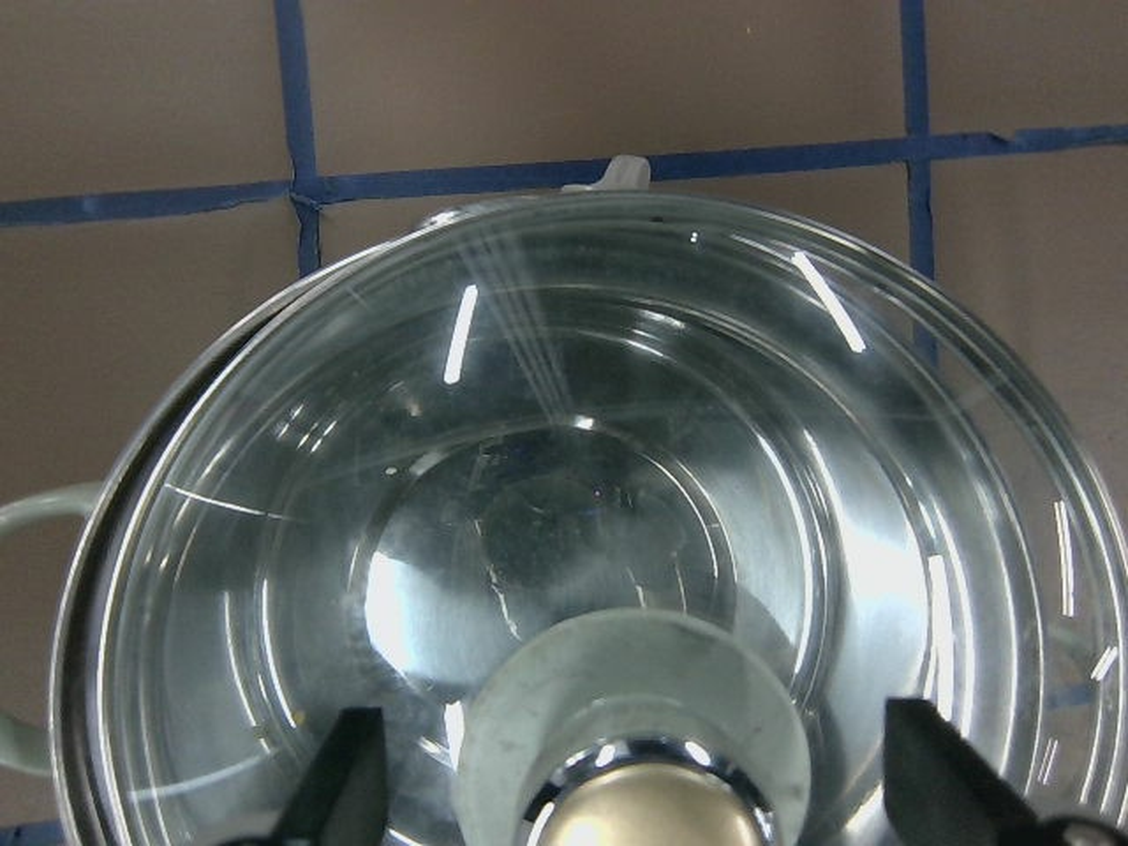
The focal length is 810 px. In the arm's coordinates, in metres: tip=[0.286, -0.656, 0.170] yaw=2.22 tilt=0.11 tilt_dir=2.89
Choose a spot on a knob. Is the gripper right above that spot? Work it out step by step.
Knob: pixel (644, 822)
Going straight down, the gripper lands at: (629, 723)
Gap right in the image ≈ -0.003 m
Gap up in the image ≈ -0.004 m
Image right, in the arm's axes = (cos(yaw), sin(yaw)) = (cos(2.22), sin(2.22)) = (-0.605, 0.797)
Image up, in the arm's axes = (-sin(yaw), cos(yaw)) = (-0.797, -0.605)
Move = gap right × image right + gap up × image up = -0.003 × (-0.605, 0.797) + (-0.004) × (-0.797, -0.605) = (0.005, 0.000) m
Goal = tip + move = (0.286, -0.656) + (0.005, 0.000) = (0.291, -0.656) m
Distance to move = √(0.005² + 0.000²) = 0.005 m
Lined up (within 0.02 m)? 0.005 < 0.02, so yes
